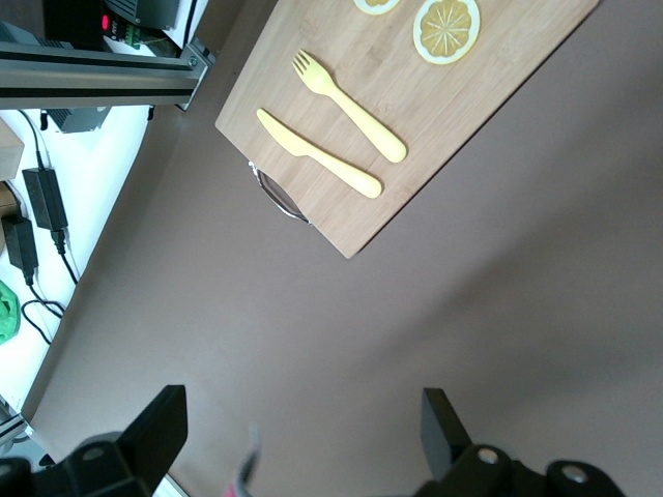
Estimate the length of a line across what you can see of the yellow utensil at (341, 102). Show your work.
Real size ≈ 15.8 cm
Edge pixels: (295, 58), (402, 159)
Size in the image = √((402 − 295)² + (159 − 58)²) = 147 px
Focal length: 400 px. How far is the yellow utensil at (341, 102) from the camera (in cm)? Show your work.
Distance = focal length × real size ÷ size in the image = 400 × 15.8 ÷ 147 = 43.0 cm
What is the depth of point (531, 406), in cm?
45.7
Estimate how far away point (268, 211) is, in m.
0.521
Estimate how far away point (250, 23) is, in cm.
45.1
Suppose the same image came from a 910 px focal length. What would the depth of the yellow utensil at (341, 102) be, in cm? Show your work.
Distance = focal length × real size ÷ size in the image = 910 × 15.8 ÷ 147 = 97.8 cm
